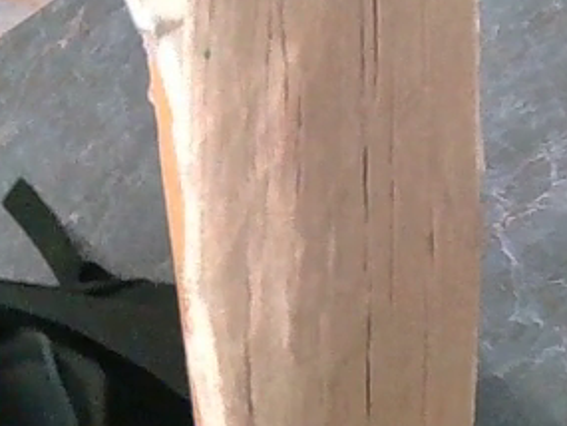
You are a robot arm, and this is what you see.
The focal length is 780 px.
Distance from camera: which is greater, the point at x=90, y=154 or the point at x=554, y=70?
The point at x=90, y=154
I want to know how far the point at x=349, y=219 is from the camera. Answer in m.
0.06 m
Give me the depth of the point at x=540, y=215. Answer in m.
0.33 m
